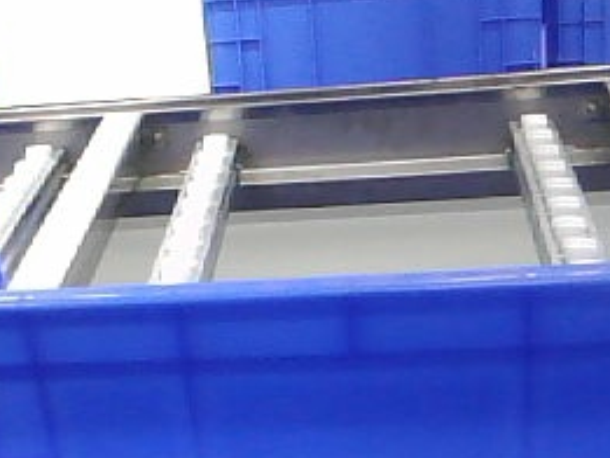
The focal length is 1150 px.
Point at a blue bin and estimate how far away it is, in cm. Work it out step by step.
Position in the image: (431, 17)
Edges: (206, 37), (541, 8)
Span in pixels = √((541 - 206)² + (37 - 8)²) = 336 px
Physical span ≈ 42.1 cm
Distance = focal length × physical span / span in pixels = 1150 × 42.1 / 336 = 144.1 cm
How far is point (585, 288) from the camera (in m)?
0.445
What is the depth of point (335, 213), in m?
1.106
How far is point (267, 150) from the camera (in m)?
1.138
